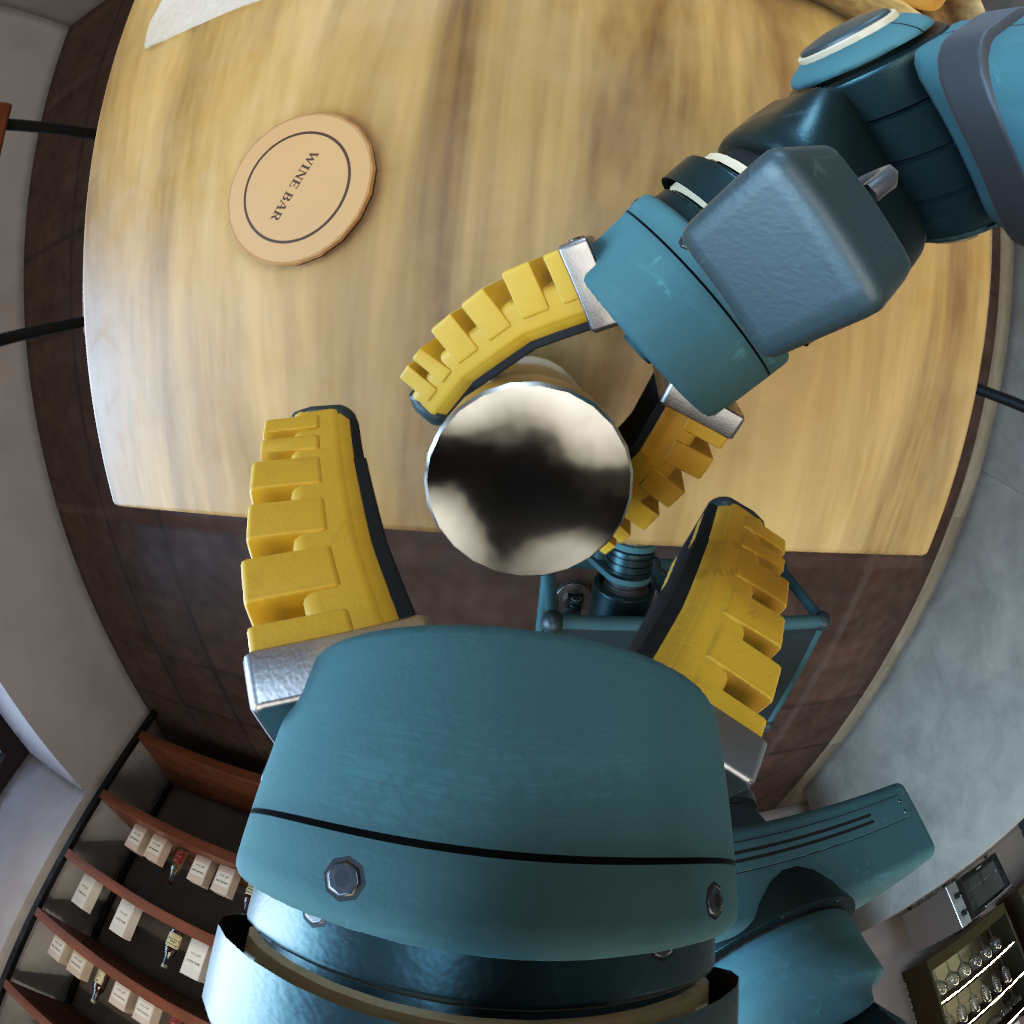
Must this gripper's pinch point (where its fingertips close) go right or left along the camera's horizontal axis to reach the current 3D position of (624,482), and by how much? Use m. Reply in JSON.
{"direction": "right", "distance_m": 0.027}

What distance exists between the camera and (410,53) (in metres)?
0.147

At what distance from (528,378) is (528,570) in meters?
0.057

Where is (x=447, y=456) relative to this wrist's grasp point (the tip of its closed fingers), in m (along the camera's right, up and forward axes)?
(-0.022, 0.014, 0.003)

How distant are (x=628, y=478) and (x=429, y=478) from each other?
0.056 m

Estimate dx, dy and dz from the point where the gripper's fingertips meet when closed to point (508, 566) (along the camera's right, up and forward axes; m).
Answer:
(-0.005, -0.018, 0.018)

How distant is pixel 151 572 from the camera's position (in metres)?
1.230

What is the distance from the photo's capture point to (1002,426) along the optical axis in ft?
2.737

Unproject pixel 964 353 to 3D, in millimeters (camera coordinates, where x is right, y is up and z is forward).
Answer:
(338, 118, 194)

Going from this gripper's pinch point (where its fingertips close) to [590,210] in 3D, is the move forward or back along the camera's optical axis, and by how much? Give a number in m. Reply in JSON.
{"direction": "forward", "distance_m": 0.071}

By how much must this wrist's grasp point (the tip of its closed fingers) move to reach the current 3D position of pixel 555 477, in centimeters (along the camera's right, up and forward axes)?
(0.8, 0.8, 0.5)

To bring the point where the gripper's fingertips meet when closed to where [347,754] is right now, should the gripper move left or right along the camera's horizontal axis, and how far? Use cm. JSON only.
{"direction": "left", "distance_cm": 2.0}

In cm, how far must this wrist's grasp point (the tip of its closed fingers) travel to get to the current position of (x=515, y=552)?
2.1

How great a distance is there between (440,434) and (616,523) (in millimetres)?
57

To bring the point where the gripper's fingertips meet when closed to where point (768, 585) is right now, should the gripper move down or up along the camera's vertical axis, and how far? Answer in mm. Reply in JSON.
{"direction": "down", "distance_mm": 18}

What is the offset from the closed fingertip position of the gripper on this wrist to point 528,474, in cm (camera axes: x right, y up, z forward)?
(0.0, 0.9, 0.5)

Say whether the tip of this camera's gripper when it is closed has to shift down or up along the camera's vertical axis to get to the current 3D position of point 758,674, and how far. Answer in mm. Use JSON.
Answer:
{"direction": "down", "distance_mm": 31}

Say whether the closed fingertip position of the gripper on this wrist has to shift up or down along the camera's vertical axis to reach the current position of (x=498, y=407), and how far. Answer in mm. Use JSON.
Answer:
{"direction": "up", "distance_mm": 26}

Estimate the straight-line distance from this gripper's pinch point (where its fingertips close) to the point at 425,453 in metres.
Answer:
0.143

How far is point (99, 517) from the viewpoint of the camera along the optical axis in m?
1.146
